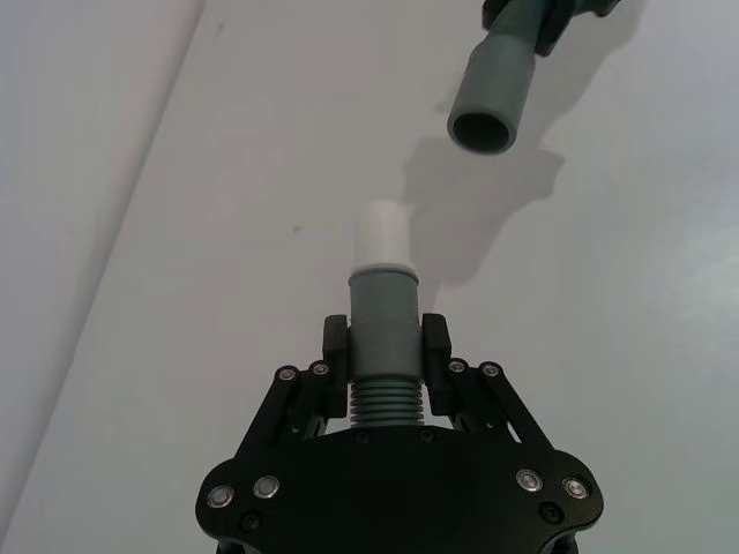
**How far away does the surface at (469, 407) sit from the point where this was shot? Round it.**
13 centimeters

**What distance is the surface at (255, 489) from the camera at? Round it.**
10 centimeters

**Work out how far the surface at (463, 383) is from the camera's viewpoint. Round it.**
14 centimeters

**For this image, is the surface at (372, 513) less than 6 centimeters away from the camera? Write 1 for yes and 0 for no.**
0

